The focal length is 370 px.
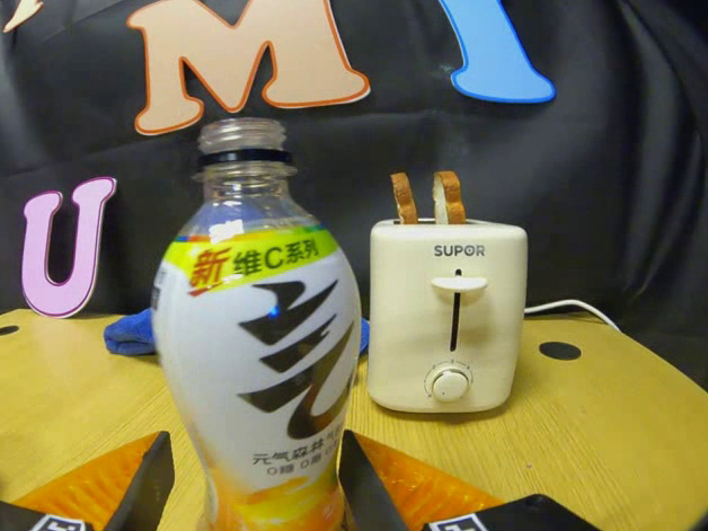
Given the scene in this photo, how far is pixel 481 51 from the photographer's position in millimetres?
441

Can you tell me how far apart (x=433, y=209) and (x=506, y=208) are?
0.112 meters

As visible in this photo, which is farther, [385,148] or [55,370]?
[385,148]

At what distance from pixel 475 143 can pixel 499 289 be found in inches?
12.86

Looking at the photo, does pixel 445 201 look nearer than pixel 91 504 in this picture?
No

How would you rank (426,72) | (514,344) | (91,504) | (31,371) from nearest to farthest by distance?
(91,504)
(514,344)
(31,371)
(426,72)

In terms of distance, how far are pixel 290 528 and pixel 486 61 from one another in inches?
24.58

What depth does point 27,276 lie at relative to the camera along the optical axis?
562mm

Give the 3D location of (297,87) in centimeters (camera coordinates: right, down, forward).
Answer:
(-6.9, -30.8, 48.5)

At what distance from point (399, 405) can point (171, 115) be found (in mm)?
584

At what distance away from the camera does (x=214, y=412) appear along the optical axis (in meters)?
0.083

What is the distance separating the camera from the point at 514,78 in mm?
445

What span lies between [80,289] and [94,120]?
0.387 m

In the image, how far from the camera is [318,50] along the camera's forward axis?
46.8cm

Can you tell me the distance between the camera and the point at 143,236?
0.560 metres

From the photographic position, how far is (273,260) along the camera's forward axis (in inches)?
3.33

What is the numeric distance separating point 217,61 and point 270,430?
0.618 metres

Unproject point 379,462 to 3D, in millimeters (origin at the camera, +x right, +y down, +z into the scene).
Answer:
(14, 82, 117)

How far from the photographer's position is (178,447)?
0.223 metres

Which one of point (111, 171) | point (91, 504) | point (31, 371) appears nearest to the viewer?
point (91, 504)

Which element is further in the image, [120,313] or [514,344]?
[120,313]

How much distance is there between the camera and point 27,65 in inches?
18.81

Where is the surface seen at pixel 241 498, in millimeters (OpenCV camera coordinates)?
(-33, 91, 96)
